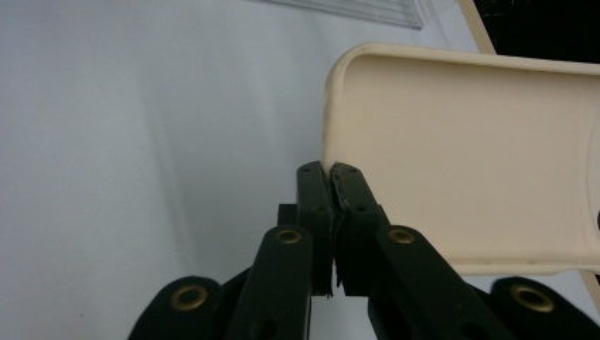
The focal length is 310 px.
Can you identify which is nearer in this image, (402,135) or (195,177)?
(402,135)

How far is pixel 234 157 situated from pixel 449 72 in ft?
0.396

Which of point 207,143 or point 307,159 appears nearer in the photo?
point 207,143

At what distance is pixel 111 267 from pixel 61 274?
0.058 ft

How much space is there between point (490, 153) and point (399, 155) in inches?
1.27

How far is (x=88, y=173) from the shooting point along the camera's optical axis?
0.142 m

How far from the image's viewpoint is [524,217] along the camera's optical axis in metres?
0.107

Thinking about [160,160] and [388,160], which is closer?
[388,160]

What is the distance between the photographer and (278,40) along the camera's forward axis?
0.723 ft

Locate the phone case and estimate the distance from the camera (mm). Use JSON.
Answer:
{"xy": [459, 163], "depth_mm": 100}

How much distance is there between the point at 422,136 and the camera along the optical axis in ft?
0.318

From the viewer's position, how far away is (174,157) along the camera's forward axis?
162mm

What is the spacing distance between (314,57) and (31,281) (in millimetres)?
207

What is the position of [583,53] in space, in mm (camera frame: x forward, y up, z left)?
(1233, 468, -1144)

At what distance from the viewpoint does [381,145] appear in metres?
0.096

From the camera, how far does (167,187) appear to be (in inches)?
6.14

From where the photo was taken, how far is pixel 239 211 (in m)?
0.170

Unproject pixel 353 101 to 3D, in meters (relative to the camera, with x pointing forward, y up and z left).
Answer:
(0.093, 0.021, -0.016)
